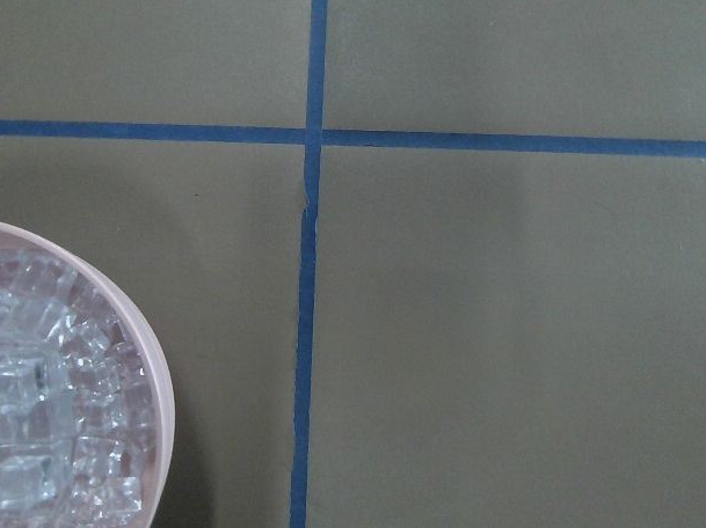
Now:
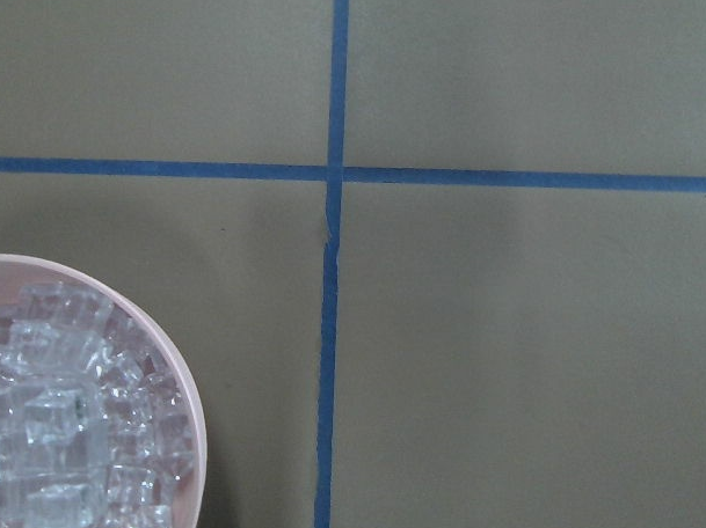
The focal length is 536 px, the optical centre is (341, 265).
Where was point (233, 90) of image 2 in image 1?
[207, 48]
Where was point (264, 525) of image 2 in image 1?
[240, 498]
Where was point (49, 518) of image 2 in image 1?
[10, 490]
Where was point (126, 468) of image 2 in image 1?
[92, 439]
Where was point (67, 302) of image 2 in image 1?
[28, 268]
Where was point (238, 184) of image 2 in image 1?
[212, 147]
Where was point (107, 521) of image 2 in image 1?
[74, 493]
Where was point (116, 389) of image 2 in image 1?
[81, 359]
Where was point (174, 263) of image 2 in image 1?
[145, 230]
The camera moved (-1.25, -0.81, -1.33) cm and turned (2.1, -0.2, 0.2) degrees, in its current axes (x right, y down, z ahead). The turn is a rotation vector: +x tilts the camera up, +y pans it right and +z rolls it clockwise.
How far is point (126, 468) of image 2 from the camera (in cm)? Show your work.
In image 1: (92, 439)
Lens distortion: small
Corrected for the turn = (92, 439) rotated by (-2.1, 0.2, -0.2) degrees = (92, 462)
Shift in x = 92 - 126 = -34 px
Pixels from centre = 92 - 341 = -249 px
Depth = (focal length × move right - pixels from centre × move ahead) / shift = (536 × (-1.25) - (-249) × (-1.33)) / (-34) = (-670 - 331.17) / (-34) = -1001.17 / (-34) = 29.4 cm
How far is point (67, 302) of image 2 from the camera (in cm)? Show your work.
In image 1: (28, 268)
Lens distortion: small
Corrected for the turn = (28, 268) rotated by (-2.1, 0.2, -0.2) degrees = (30, 289)
Shift in x = 30 - 67 = -37 px
Pixels from centre = 30 - 341 = -311 px
Depth = (focal length × move right - pixels from centre × move ahead) / shift = (536 × (-1.25) - (-311) × (-1.33)) / (-37) = (-670 - 413.63) / (-37) = -1083.63 / (-37) = 29.3 cm
